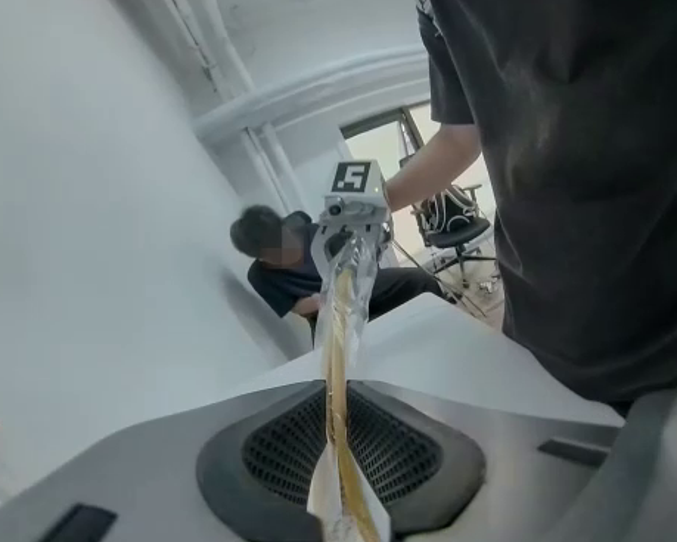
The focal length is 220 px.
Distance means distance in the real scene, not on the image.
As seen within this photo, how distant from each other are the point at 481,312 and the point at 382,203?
155.4cm

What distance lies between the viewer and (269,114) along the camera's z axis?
163.7 cm

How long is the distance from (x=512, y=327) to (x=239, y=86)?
2.265m

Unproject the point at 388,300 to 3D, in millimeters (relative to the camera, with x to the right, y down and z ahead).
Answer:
(260, 153, 1133)

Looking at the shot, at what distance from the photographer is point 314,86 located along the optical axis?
1521 millimetres

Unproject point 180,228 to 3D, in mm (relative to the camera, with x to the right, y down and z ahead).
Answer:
(-582, -160, 713)

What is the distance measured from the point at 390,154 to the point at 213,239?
2.284m

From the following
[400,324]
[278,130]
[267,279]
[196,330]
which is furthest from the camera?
[278,130]

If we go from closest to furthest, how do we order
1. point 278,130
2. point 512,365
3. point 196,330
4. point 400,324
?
point 512,365 → point 400,324 → point 196,330 → point 278,130

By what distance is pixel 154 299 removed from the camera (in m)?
0.440

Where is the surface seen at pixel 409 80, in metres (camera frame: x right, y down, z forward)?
(0.791, -2.115, 1.977)

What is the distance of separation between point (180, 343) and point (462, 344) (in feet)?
1.993

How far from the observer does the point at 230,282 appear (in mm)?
954

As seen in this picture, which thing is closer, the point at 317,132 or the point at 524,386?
the point at 524,386

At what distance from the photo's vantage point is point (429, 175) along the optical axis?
355 mm

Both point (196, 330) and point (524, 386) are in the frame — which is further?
point (196, 330)

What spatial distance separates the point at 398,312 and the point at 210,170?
1.646m

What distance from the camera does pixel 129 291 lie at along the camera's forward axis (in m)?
0.369

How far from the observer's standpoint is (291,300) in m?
1.078

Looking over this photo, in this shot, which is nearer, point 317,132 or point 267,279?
point 267,279

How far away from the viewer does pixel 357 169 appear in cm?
29.6

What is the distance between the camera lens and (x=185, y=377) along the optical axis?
41.7cm

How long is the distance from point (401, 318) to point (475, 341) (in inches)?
7.16
